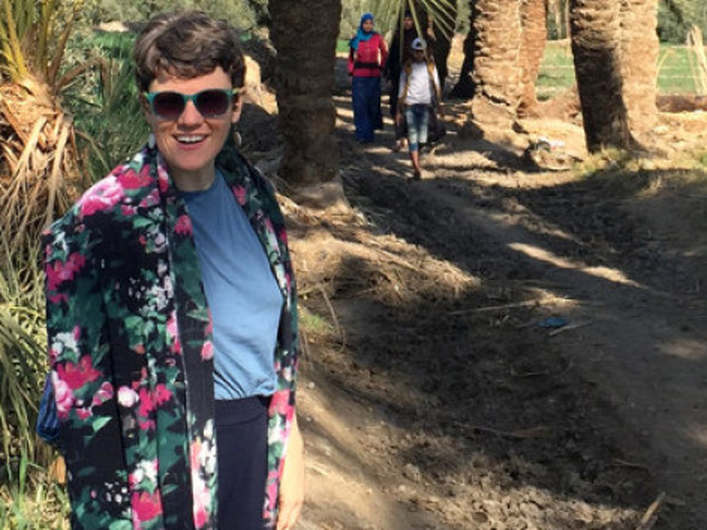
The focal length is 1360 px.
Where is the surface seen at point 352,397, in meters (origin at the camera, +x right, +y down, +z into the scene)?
(0.00, 0.79, 8.05)

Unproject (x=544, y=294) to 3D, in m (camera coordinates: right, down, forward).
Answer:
(1.46, 0.22, 10.30)

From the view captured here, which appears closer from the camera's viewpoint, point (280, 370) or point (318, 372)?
point (280, 370)

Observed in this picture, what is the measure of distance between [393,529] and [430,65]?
10.6 m

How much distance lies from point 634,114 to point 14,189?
12009mm

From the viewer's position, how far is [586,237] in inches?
511

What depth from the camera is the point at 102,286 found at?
2.73m

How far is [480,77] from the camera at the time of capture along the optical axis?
64.9 ft

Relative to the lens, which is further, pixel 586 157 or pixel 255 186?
pixel 586 157

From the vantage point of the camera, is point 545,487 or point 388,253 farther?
point 388,253

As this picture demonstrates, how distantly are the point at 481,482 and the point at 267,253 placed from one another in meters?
4.32

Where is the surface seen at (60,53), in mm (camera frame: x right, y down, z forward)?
(-1376, -995, 6438)

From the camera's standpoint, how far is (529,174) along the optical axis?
16.6 metres

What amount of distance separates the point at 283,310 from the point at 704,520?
3.81 m

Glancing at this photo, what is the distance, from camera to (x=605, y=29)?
15486 millimetres

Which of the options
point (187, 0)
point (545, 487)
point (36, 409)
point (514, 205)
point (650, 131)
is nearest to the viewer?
point (36, 409)

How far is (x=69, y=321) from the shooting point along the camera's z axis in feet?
8.96

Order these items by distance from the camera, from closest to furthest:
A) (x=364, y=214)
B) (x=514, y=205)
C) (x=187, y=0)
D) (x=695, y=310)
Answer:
1. (x=695, y=310)
2. (x=364, y=214)
3. (x=514, y=205)
4. (x=187, y=0)

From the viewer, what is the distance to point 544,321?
9.53m

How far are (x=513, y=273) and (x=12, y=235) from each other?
5816mm

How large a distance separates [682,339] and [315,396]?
2.83 metres

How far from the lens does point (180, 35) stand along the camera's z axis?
9.32 ft

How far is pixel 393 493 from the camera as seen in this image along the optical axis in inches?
269
